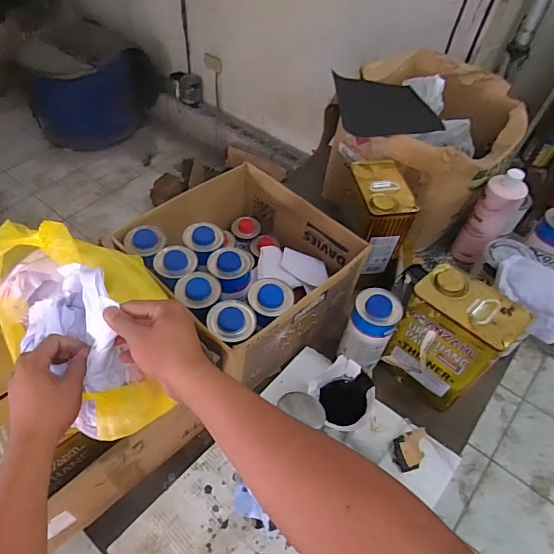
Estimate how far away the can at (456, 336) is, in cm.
78.9
